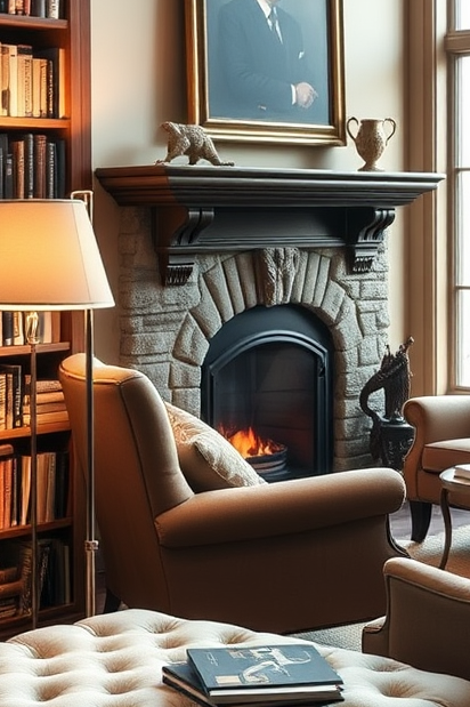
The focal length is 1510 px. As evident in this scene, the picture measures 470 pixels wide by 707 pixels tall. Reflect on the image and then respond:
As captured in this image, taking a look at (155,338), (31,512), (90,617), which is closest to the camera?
(90,617)

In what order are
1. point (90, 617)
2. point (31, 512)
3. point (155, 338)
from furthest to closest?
point (155, 338) → point (31, 512) → point (90, 617)

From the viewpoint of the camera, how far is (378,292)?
684 centimetres

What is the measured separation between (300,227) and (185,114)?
73 centimetres

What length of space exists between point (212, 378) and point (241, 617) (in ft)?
6.27

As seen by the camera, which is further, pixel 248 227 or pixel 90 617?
pixel 248 227

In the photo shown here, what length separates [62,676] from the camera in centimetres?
313

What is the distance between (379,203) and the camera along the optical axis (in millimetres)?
6536

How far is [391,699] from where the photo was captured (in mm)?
2952

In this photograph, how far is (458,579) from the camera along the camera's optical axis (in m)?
3.28

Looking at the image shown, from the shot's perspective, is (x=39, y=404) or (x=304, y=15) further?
(x=304, y=15)

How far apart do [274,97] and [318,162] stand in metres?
0.44

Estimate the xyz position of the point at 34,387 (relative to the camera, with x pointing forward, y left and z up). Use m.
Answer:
(4.61, 0.61, -0.10)

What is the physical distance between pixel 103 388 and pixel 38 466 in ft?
2.50

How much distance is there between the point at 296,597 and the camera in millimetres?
4393

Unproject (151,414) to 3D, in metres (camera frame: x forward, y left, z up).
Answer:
(4.27, 0.24, -0.17)

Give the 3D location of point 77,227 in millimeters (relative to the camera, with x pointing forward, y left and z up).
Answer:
(4193, 440, 350)

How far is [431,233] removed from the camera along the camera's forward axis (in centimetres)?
735

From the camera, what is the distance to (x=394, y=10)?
7177mm

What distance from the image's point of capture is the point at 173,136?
5577 mm

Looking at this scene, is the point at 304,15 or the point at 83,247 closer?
the point at 83,247

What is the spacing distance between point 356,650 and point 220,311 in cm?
184

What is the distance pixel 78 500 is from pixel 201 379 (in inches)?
45.5
